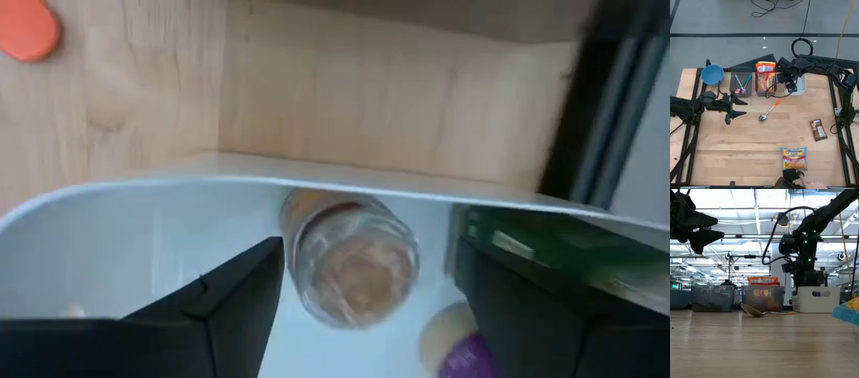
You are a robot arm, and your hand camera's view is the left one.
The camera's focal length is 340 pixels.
**Question:** Relative to my fingertips, how far to the side is the small jar @ (351, 257)? I need it in millimetres.
**Answer:** Left by 6 mm.

